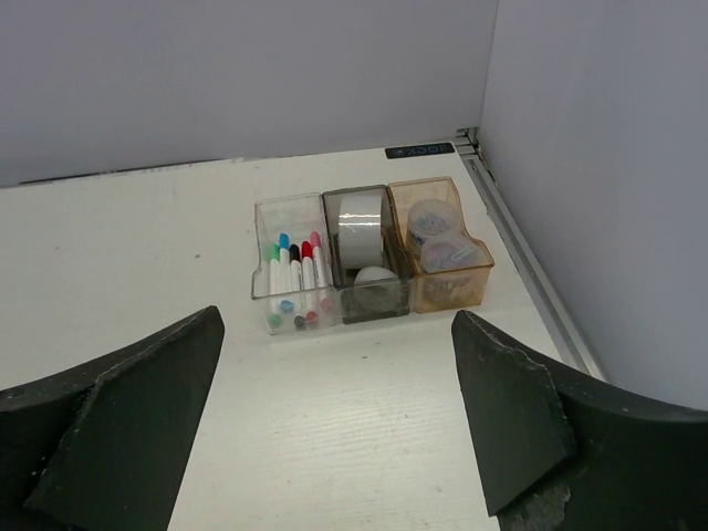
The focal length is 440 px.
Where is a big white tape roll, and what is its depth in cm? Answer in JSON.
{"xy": [360, 212], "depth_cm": 46.4}
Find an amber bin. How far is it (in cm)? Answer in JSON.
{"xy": [458, 288], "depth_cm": 44.5}
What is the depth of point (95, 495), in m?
0.079
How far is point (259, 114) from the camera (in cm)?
70.1
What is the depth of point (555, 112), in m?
0.499
